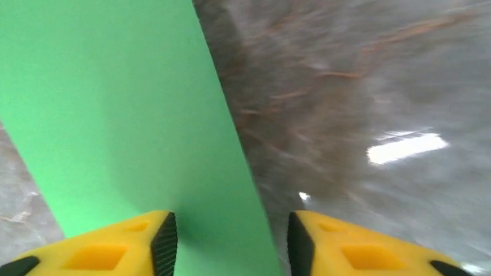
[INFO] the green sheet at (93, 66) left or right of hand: left
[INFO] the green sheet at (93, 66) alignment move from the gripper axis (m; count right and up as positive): [-0.043, 0.040]
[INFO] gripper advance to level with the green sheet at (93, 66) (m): 0.024
